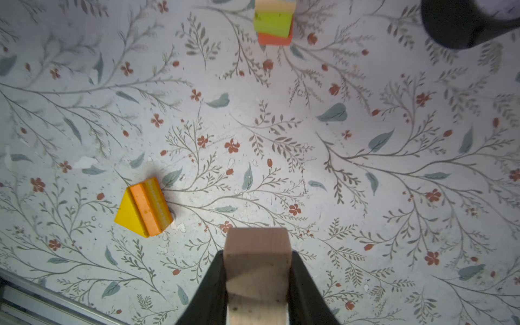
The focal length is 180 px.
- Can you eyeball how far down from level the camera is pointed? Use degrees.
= 80
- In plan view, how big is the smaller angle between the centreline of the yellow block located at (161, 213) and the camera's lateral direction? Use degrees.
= 71
